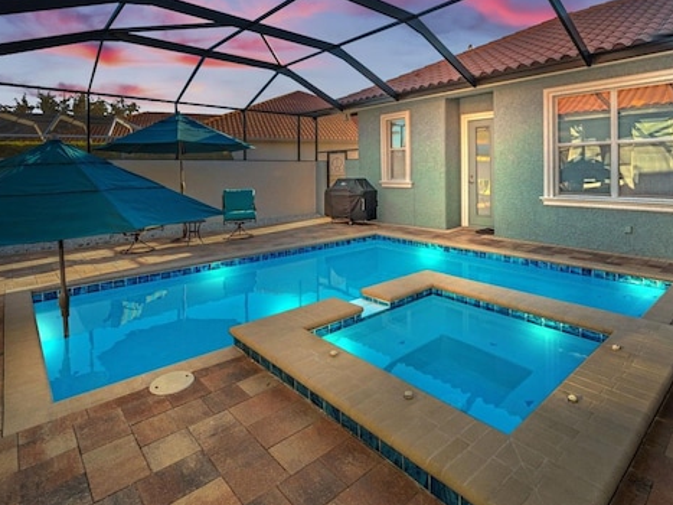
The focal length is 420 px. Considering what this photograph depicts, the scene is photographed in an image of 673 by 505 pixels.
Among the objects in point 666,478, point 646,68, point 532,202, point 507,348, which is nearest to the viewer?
point 666,478

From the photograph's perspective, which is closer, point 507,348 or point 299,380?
point 299,380

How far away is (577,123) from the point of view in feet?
25.0

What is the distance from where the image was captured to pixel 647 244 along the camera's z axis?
270 inches

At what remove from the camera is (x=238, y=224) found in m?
10.9

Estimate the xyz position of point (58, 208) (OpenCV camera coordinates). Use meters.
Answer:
(-2.19, -0.35, 3.46)

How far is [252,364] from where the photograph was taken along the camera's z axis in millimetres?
3734

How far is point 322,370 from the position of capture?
3281 mm

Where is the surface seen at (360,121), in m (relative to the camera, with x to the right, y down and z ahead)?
(0.73, -3.79, 12.10)

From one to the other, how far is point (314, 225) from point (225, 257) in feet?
13.4

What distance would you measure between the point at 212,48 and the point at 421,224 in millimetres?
6192

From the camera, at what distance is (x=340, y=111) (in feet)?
40.6

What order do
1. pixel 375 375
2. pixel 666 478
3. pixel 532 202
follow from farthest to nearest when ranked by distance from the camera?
pixel 532 202 → pixel 375 375 → pixel 666 478

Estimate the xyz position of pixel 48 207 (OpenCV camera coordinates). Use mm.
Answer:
(-2255, -364, 3451)

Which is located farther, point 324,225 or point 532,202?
point 324,225

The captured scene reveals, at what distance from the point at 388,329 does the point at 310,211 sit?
927cm

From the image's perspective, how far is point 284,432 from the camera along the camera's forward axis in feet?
9.01

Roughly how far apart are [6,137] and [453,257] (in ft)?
35.6

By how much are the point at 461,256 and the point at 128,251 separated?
6.60 meters

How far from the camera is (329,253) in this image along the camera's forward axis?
8.96 m

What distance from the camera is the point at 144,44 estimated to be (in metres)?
7.88

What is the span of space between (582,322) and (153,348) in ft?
14.8

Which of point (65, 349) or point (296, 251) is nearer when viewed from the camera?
point (65, 349)
